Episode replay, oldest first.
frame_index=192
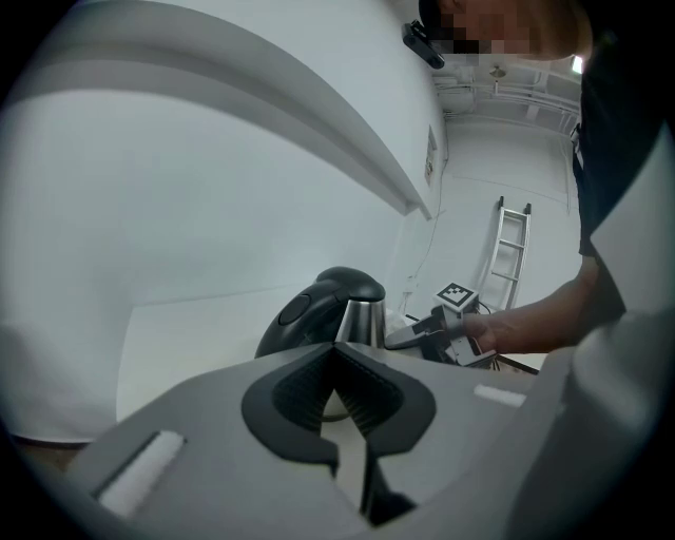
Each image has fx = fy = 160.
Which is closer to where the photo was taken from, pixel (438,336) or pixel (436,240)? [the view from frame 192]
Pixel (438,336).
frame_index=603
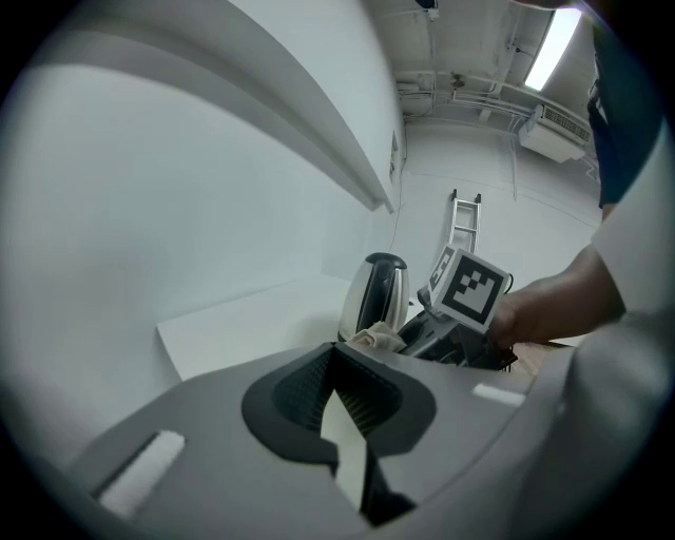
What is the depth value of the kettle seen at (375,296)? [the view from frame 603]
About 0.29 m.
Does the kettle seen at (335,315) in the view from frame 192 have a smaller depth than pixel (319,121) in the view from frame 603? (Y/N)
Y.
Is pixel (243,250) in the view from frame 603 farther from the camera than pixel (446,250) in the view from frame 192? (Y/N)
N.
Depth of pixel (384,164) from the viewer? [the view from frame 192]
About 0.76 m.
